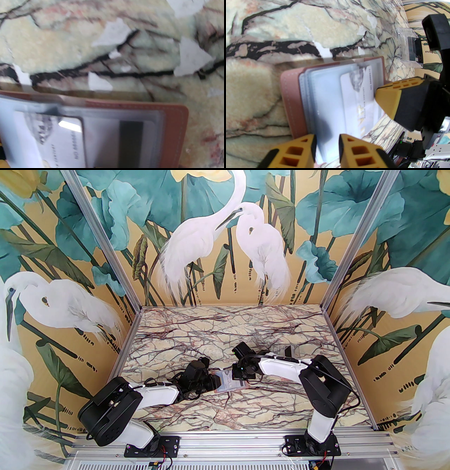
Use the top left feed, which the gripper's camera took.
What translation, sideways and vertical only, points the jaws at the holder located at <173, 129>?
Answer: Right: 4.1 cm and up: 2.2 cm
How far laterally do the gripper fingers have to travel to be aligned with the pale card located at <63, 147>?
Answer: Left: 2.4 cm
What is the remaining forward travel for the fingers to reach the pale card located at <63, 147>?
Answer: 1.4 cm
